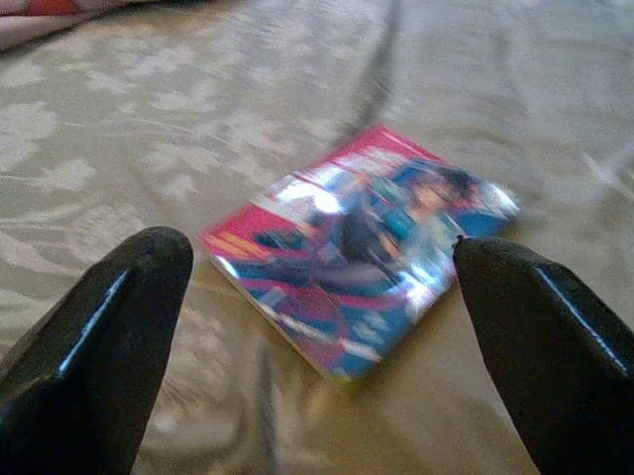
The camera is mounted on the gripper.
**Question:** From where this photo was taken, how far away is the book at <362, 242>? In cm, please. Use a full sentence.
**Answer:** Relative to the camera, the book at <362, 242> sits at a depth of 23.8 centimetres.

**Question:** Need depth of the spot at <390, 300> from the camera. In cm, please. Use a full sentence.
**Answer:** Measured from the camera, the spot at <390, 300> is 21.3 centimetres away.

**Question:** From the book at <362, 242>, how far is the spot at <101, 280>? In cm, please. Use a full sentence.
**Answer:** Going straight from the book at <362, 242> to the spot at <101, 280> covers 18.1 centimetres.

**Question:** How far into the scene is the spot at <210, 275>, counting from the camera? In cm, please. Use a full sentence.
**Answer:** The spot at <210, 275> appears at a camera distance of 23.6 centimetres.

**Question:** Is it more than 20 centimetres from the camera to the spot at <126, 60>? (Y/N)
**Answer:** Y

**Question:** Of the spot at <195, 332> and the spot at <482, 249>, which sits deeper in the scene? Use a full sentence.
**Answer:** Comparing how far the spot at <195, 332> and the spot at <482, 249> are from the camera, the farther is the spot at <195, 332>.

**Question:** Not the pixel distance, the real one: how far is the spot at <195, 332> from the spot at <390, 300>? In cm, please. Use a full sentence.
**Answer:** The Euclidean distance from the spot at <195, 332> to the spot at <390, 300> measures 10.7 centimetres.

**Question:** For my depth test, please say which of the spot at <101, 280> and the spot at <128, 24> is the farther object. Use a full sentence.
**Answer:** Of the spot at <101, 280> and the spot at <128, 24>, the camera is farther from the spot at <128, 24>.

